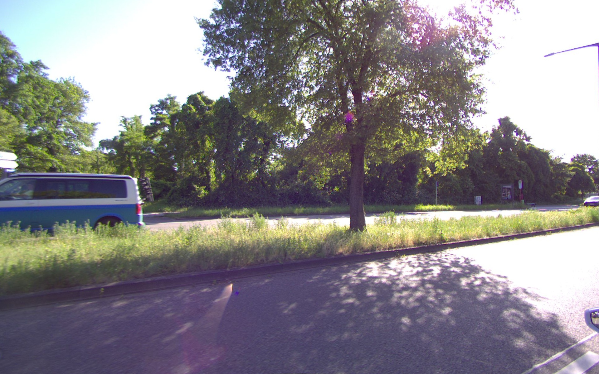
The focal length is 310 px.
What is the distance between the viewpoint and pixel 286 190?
3105 centimetres

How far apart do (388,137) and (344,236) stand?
3.18 metres

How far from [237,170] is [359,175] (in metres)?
21.5

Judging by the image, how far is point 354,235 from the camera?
23.8 ft

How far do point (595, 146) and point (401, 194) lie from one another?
822 inches

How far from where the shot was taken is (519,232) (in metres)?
10.6

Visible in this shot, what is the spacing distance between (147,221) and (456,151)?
10.7 m

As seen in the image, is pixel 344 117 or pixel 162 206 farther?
pixel 162 206

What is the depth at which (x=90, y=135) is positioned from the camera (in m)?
39.3

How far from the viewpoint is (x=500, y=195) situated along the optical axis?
4024 centimetres

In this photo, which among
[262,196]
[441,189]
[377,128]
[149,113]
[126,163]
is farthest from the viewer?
[126,163]

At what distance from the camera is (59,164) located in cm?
3056

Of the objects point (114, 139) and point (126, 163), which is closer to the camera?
point (114, 139)

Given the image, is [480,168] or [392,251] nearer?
[392,251]

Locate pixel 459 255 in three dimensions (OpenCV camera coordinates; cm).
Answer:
(366, 148, 712)

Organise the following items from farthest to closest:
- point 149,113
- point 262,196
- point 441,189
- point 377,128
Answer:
1. point 441,189
2. point 149,113
3. point 262,196
4. point 377,128

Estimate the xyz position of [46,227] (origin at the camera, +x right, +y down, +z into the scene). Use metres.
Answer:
(-7.04, 1.00, 8.46)

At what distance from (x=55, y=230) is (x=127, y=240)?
3430 mm

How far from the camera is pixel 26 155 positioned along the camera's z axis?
2900 cm

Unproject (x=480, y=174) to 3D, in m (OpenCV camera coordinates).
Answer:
(28.14, -2.25, 48.31)

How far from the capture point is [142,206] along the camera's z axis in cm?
970

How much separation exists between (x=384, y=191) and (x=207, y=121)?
2248cm

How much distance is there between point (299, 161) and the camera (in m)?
8.86
